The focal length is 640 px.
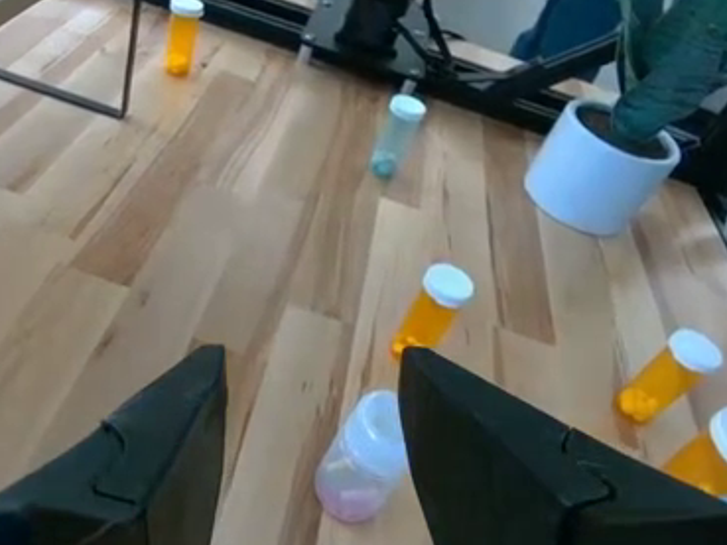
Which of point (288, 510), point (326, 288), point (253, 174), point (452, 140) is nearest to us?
point (288, 510)

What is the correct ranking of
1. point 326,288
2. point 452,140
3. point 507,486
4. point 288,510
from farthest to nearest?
point 452,140 > point 326,288 > point 288,510 > point 507,486

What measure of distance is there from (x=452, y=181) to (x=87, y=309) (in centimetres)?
32.9

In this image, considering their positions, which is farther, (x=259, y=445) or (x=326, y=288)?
(x=326, y=288)

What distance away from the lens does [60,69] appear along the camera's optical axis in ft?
1.587

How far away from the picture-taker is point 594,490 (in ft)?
0.213

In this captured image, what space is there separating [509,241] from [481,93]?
21.1cm

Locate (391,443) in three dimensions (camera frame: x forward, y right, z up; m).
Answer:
(0.266, 0.010, -0.070)

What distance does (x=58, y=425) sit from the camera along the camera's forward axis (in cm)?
27.6

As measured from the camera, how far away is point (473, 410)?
0.083 m

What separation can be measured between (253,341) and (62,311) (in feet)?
0.343

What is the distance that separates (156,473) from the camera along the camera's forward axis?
0.061 m

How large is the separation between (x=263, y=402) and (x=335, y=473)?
63 millimetres

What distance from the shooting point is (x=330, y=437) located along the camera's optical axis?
0.326 metres

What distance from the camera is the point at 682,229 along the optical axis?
621mm

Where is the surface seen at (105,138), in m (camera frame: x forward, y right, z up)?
(0.440, -0.187, 0.097)

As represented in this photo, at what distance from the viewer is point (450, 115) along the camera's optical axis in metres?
0.644

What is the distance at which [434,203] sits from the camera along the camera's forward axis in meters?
0.518

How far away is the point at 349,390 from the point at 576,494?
29.3 centimetres

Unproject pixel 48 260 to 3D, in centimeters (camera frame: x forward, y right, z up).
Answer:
(34.1, -17.9, 0.7)

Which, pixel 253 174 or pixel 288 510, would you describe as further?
pixel 253 174

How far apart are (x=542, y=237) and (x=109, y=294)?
344mm
